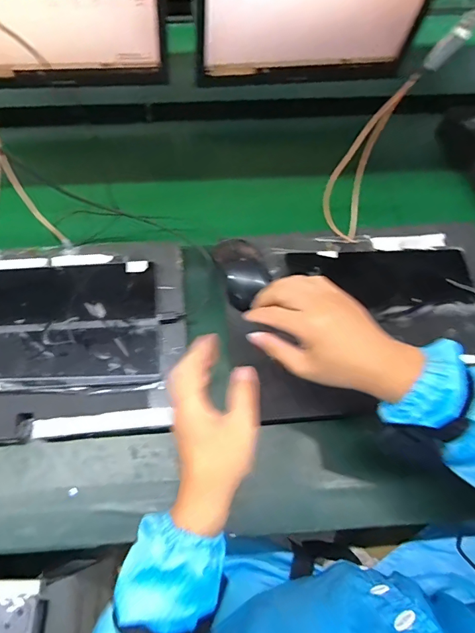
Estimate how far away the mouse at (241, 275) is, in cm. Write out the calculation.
Edge pixels: (222, 240), (248, 310)
Actual size ≈ 10.0 cm
Size in pixels = √((248 − 222)² + (310 − 240)²) = 75 px
Focal length ≈ 400 px
Depth = focal length × actual size ÷ size in pixels = 400 × 10.0 ÷ 75 = 53.3 cm
